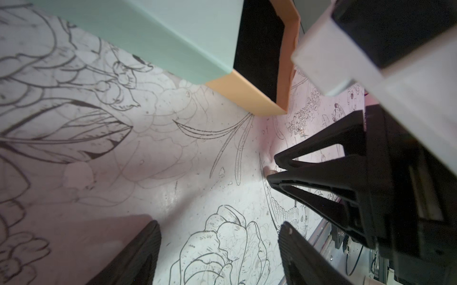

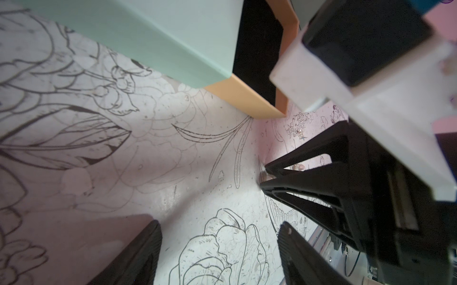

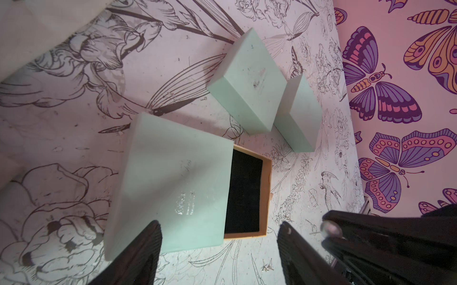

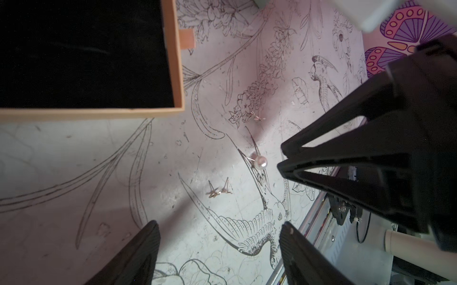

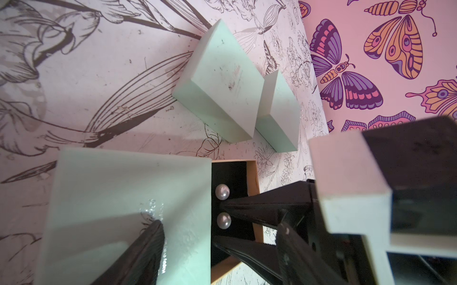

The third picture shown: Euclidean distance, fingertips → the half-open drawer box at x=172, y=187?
4.9 cm
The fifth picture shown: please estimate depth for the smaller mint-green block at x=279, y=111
23.5 cm
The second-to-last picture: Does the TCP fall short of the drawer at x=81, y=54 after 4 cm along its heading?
no
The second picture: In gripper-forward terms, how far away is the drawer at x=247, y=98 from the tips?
5.3 cm
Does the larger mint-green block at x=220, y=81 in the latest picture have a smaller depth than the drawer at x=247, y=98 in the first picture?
no
